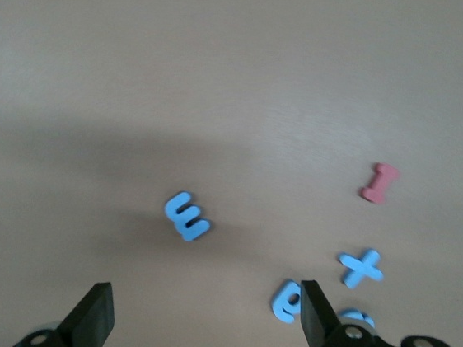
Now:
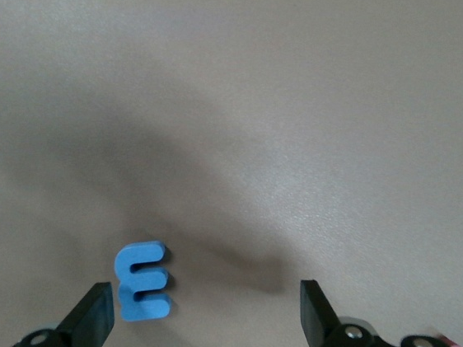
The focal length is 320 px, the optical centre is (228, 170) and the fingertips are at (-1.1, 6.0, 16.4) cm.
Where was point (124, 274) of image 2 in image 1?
[174, 215]
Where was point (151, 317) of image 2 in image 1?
[201, 232]
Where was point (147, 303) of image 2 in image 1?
[195, 226]
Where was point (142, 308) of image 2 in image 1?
[193, 230]
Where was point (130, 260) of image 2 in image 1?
[174, 206]
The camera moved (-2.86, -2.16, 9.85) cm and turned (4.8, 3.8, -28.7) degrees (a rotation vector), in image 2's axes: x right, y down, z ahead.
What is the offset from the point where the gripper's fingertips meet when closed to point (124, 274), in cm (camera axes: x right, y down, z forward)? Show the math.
In image 1: (174, 215)
Lens distortion: small
With the camera's turn undone = (174, 215) rotated by (-4.8, -3.8, 28.7) degrees = (130, 205)
Parallax in y = 205 − 274 = -69 px
Pixels from centre = 205 − 170 = 35 px
Depth = (focal length × move down − pixels from centre × move ahead) ÷ parallax = (320 × (-2.16) − 35 × 9.85) ÷ (-69) = (-691.2 − 344.75) ÷ (-69) = -1035.95 ÷ (-69) = 15.0 cm
Right of the camera = (x − centre x) × depth ÷ focal length = (124 − 228) × 15.0 ÷ 320 = -4.9 cm
Down from the camera = (y − centre y) × depth ÷ focal length = (274 − 170) × 15.0 ÷ 320 = 4.9 cm
From the fingertips = (right, down, depth) − fingertips = (-4.9, 4.9, 15.0) − (-1.1, 6.0, 16.4) = (-3.8, -1.1, -1.4) cm
Would the fingertips close on that exact spot? maybe
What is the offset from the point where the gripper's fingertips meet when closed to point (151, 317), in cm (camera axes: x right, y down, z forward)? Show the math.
In image 1: (201, 232)
Lens distortion: small
With the camera's turn undone = (201, 232) rotated by (-4.8, -3.8, 28.7) degrees = (146, 233)
Parallax in y = 233 − 317 = -84 px
Pixels from centre = 233 − 170 = 63 px
Depth = (focal length × move down − pixels from centre × move ahead) ÷ parallax = (320 × (-2.16) − 63 × 9.85) ÷ (-84) = (-691.2 − 620.55) ÷ (-84) = -1311.75 ÷ (-84) = 15.6 cm
Right of the camera = (x − centre x) × depth ÷ focal length = (151 − 228) × 15.6 ÷ 320 = -3.8 cm
Down from the camera = (y − centre y) × depth ÷ focal length = (317 − 170) × 15.6 ÷ 320 = 7.2 cm
From the fingertips = (right, down, depth) − fingertips = (-3.8, 7.2, 15.6) − (-1.1, 6.0, 16.4) = (-2.7, 1.2, -0.8) cm
Would the fingertips close on that exact spot? maybe
